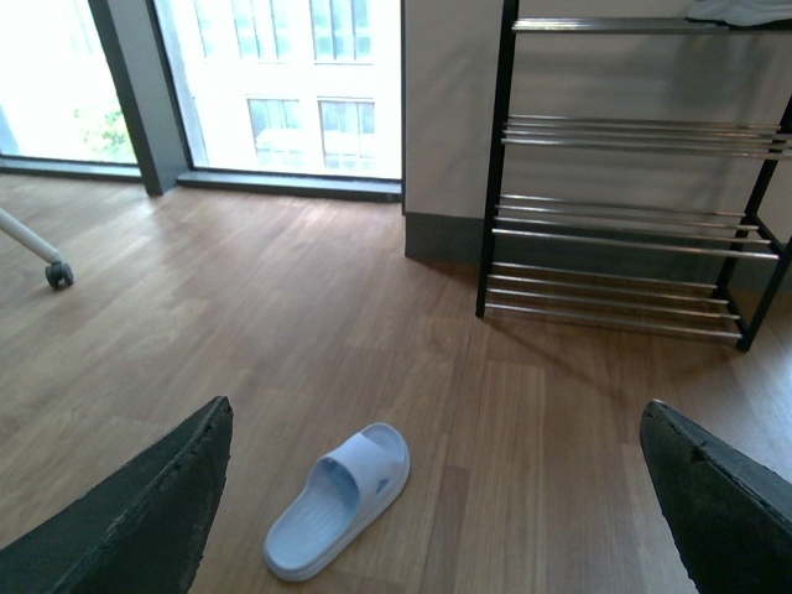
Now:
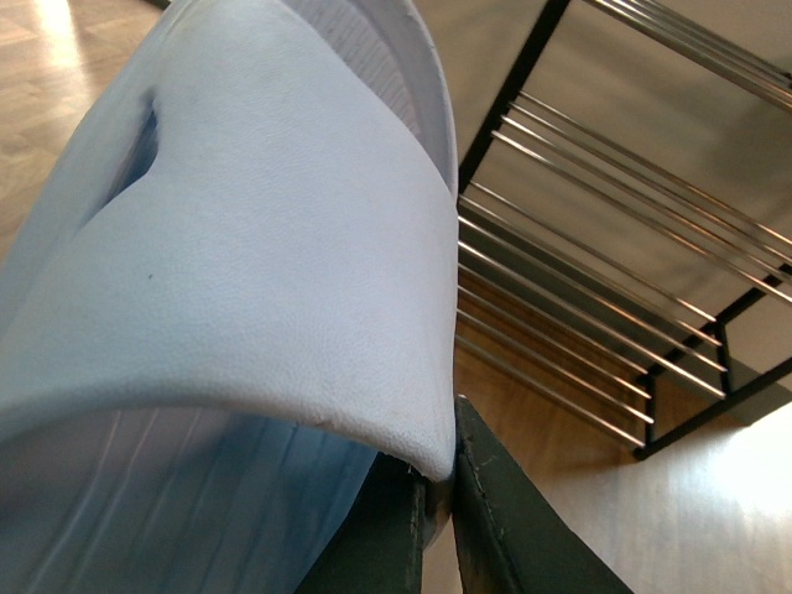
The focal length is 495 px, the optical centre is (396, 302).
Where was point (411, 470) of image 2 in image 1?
on the gripper
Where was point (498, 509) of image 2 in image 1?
on the gripper
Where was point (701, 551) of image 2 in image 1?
out of view
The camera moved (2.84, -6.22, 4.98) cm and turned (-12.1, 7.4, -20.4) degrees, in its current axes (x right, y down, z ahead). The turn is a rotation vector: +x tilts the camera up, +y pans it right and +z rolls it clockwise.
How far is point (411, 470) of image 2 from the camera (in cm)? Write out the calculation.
Match in image 1: it moves with the camera, so can't triangulate
Depth by eye ≈ 7.2 cm
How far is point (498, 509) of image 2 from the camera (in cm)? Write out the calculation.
Match in image 1: it moves with the camera, so can't triangulate
Depth by eye ≈ 6.8 cm
